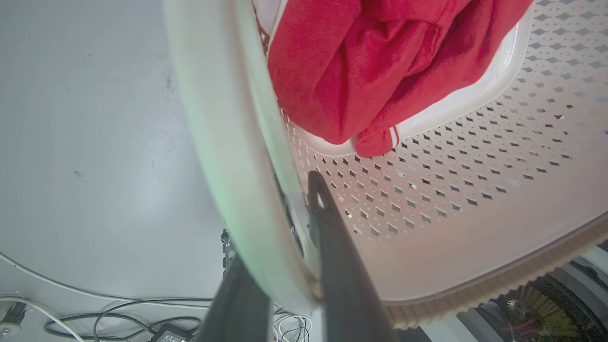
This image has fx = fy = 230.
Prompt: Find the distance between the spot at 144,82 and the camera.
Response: 373 millimeters.

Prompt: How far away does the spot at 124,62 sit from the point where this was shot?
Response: 355 millimeters.

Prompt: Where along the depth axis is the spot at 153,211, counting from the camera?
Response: 456 millimeters.

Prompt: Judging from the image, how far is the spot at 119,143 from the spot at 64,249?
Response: 276 millimeters.

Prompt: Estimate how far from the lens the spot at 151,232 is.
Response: 464 millimeters.

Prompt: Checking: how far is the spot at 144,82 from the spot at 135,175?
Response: 173 millimeters.

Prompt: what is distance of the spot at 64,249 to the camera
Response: 452 millimeters.

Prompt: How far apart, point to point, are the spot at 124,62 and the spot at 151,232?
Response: 319 millimeters.

